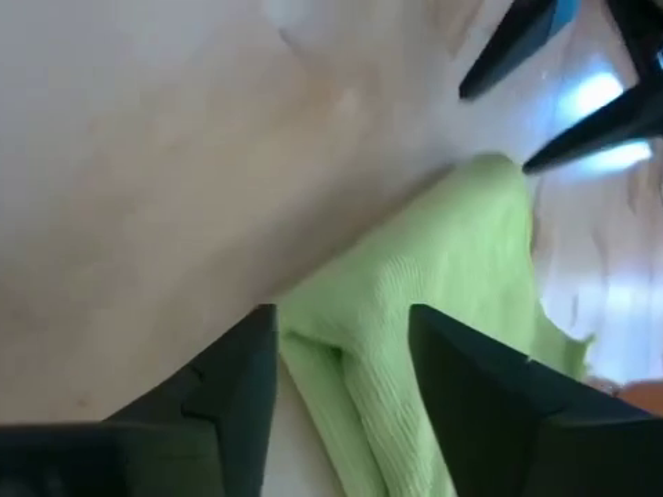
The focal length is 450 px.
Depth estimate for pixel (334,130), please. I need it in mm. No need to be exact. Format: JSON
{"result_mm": 169}

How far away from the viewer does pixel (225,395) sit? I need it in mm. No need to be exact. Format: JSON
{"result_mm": 62}

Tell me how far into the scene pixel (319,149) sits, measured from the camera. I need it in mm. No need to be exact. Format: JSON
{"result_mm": 162}

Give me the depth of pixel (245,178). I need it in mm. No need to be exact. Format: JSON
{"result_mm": 138}

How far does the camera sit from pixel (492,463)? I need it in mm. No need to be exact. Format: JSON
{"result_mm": 73}

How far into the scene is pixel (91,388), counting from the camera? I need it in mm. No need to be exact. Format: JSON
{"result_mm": 101}

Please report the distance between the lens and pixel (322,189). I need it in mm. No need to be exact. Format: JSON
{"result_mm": 160}

